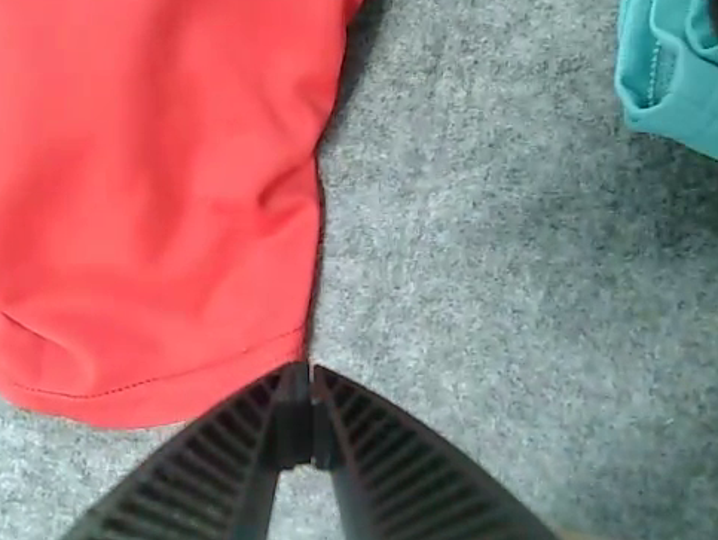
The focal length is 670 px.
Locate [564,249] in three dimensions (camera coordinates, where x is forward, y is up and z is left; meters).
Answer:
(0.224, 0.007, -0.068)

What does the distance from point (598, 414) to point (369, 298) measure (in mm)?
85

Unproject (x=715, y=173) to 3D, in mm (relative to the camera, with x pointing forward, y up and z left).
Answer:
(215, 31, -113)

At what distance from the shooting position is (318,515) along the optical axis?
0.806 ft

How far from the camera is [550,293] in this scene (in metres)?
0.226

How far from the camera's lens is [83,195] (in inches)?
8.33

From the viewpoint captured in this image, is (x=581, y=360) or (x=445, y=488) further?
(x=581, y=360)

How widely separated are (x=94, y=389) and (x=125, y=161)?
8.6 centimetres

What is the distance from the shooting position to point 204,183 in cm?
22.0

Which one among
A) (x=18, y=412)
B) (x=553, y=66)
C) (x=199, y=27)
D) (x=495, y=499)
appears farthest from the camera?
(x=18, y=412)

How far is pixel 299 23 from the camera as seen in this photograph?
0.197 metres

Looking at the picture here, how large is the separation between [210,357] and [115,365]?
3.4cm

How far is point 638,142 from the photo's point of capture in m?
0.219

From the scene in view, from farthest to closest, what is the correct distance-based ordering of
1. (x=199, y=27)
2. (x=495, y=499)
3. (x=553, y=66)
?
(x=553, y=66), (x=199, y=27), (x=495, y=499)

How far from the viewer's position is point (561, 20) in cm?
22.0

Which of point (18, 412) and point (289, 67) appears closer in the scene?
point (289, 67)

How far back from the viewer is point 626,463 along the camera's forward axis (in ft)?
0.734

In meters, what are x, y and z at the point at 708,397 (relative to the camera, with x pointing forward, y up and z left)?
(0.219, -0.041, -0.113)

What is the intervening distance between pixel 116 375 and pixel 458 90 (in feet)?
0.514

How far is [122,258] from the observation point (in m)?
0.225

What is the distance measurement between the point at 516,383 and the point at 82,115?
6.38 inches
